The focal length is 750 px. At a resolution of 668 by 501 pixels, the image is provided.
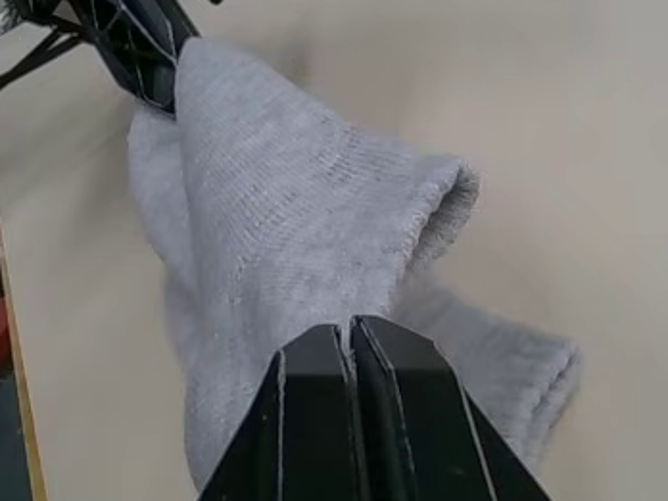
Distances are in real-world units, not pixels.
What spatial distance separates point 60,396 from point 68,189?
151mm

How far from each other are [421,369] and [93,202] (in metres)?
0.309

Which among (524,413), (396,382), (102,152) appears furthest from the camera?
(102,152)

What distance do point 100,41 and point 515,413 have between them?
0.172 metres

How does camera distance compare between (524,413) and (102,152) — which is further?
(102,152)

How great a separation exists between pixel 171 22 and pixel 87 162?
0.601 ft

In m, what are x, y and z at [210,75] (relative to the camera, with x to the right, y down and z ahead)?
(-0.031, -0.044, 0.189)

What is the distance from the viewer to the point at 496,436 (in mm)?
71

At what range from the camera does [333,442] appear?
0.220ft

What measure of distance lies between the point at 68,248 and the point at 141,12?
144mm

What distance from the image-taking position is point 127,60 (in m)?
0.234

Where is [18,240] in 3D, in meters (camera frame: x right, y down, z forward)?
(-0.154, -0.005, 0.360)

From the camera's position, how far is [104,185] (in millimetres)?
366

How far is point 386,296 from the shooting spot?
11.3 centimetres

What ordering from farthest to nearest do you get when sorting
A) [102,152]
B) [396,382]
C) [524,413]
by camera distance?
[102,152] → [524,413] → [396,382]

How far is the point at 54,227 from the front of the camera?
35.6 cm

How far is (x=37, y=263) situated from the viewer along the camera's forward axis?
0.338 m

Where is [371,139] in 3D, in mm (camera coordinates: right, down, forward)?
(7, -21, 143)

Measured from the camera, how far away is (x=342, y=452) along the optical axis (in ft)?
0.217

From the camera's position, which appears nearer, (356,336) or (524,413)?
(356,336)

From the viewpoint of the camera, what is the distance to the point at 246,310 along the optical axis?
0.432ft

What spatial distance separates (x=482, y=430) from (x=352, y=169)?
0.246 ft
